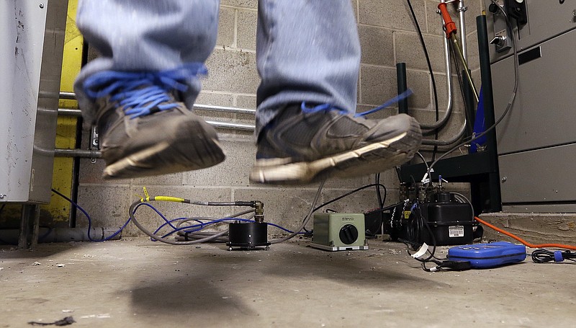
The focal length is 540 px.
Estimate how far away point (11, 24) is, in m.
1.08
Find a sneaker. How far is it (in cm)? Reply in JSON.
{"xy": [330, 145], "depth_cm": 80.9}
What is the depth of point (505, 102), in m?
1.49
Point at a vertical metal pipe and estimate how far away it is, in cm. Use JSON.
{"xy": [489, 114], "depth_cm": 153.8}
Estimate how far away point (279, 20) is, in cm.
82.7
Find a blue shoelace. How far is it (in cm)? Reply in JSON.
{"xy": [141, 87], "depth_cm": 75.9}
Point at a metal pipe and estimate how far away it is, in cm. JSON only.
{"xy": [195, 106], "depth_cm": 168.5}
